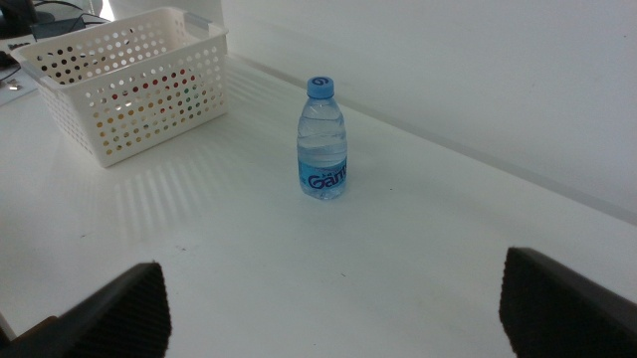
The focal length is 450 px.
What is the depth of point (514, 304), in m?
0.110
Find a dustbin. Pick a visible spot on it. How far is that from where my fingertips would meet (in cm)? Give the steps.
Where the fingertips would meet: pixel (339, 302), depth ≈ 11.9 cm
Dustbin: pixel (130, 80), depth ≈ 61.6 cm
Ahead = object depth - fingertip depth = 61.6 - 11.9 = 49.7 cm
Right of the fingertips ≈ -25.4 cm
Down from the fingertips ≈ -17.1 cm
Distance = sqrt(ahead^2 + right^2 + down^2) = sqrt(49.7^2 + (-25.4)^2 + (-17.1)^2) = 58.4 cm
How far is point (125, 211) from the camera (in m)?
0.594
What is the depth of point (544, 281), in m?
0.098
